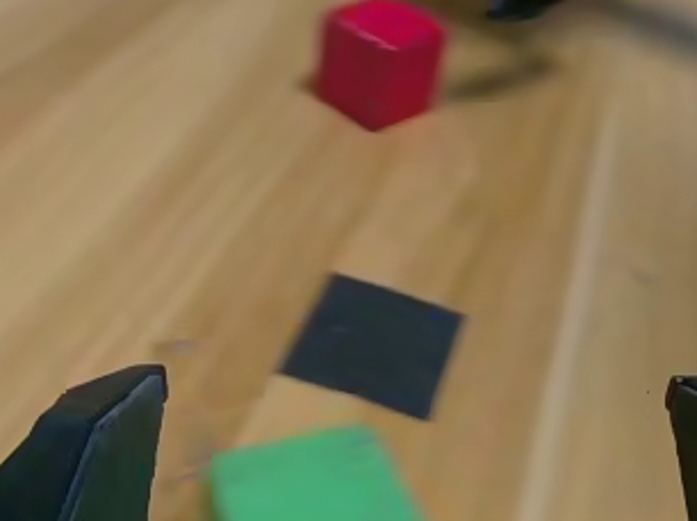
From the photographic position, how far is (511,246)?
0.336 metres

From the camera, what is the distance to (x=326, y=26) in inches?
15.11

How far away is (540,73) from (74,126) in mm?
234

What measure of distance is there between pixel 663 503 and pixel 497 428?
0.051m

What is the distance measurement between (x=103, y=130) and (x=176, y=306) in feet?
0.356

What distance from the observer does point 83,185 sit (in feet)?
1.074

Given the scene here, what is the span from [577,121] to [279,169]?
0.155 m

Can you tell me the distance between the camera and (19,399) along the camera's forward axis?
9.51 inches

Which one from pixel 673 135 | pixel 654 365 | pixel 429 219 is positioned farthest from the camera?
pixel 673 135

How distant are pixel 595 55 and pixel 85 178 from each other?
291mm

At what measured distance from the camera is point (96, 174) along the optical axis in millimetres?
334

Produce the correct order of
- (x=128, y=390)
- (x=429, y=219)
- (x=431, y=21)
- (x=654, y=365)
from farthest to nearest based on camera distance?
1. (x=431, y=21)
2. (x=429, y=219)
3. (x=654, y=365)
4. (x=128, y=390)

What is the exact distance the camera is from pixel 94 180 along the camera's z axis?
1.086 ft

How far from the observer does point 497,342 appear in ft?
0.956

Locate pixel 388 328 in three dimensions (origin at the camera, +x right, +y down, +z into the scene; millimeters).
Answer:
(13, 22, 289)

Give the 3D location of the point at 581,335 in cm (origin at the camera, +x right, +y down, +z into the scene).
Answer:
(7.8, 2.6, 30.0)

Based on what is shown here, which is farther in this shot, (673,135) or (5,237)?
(673,135)

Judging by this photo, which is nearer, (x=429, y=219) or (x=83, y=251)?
(x=83, y=251)

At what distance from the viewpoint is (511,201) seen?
0.363 metres

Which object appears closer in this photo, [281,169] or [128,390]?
[128,390]

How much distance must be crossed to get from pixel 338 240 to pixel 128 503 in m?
0.228

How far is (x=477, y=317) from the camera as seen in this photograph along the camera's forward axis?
0.983 feet

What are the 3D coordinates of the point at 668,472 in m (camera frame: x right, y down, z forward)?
(0.093, 0.062, 0.255)
